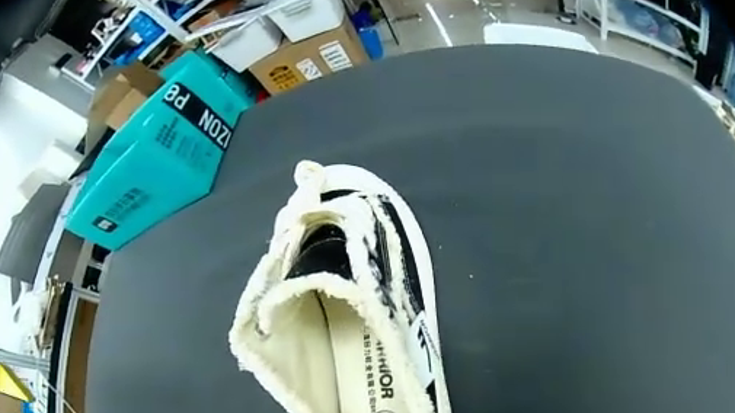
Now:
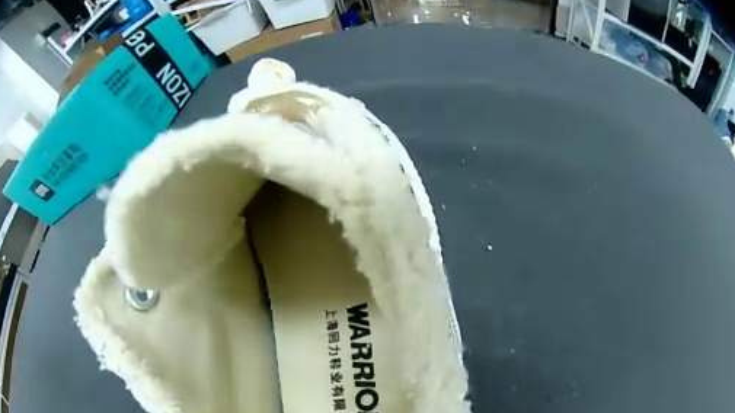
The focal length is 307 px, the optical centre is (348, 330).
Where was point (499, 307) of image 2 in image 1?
[474, 319]
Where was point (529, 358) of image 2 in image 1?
[494, 353]
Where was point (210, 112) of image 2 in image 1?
[251, 157]
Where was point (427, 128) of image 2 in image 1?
[428, 178]
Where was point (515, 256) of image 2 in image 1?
[488, 281]
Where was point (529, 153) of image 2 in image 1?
[507, 191]
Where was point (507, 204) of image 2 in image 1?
[485, 240]
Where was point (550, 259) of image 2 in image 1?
[515, 281]
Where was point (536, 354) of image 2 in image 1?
[499, 350]
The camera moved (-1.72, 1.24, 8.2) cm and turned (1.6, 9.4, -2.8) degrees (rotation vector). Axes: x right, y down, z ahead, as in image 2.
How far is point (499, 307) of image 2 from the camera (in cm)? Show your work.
In image 1: (474, 319)
Lens distortion: too large to triangulate
Depth: about 13.3 cm
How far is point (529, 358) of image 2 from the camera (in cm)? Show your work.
In image 1: (494, 353)
Lens distortion: too large to triangulate
Depth: about 12.4 cm
